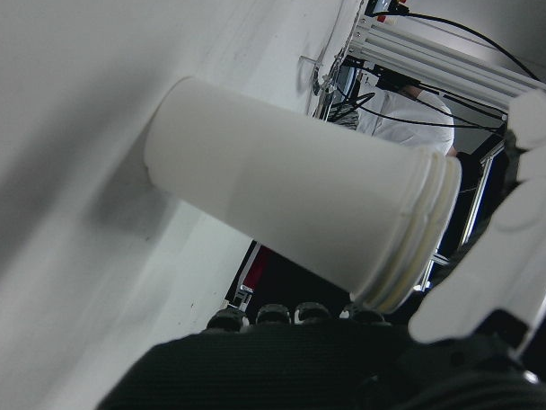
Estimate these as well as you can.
- Work out whether the spot at pixel (113, 104) or the spot at pixel (396, 77) is the more distant one. Tell me briefly.
- The spot at pixel (396, 77), I'd say.
- Work out whether the cup located at (285, 196) or the spot at pixel (512, 93) is the more distant one. Tell me briefly.
- The spot at pixel (512, 93), I'd say.
- Distance from the spot at pixel (118, 103) to the cup located at (285, 196), in centimetres? Roughly is fine. Answer in a sentence.
- It's about 7 centimetres.
- Kindly provide the distance between the spot at pixel (396, 77) and the spot at pixel (113, 104). (Unit: centimetres) Roughly is fine. Answer in a sentence.
- My estimate is 72 centimetres.
- Determine the distance from the spot at pixel (242, 191) to the spot at pixel (512, 93). (Unit: centimetres) Roughly is fine. Tell me briefly.
- Just about 65 centimetres.
- I'd like the distance from the camera to the spot at pixel (118, 103). (Unit: centimetres) Roughly is fine. Tell me briefly.
- Depth: 15 centimetres.
- Is the separation between the spot at pixel (272, 188) and the camera under 30 centimetres? Reply YES or NO.
- YES
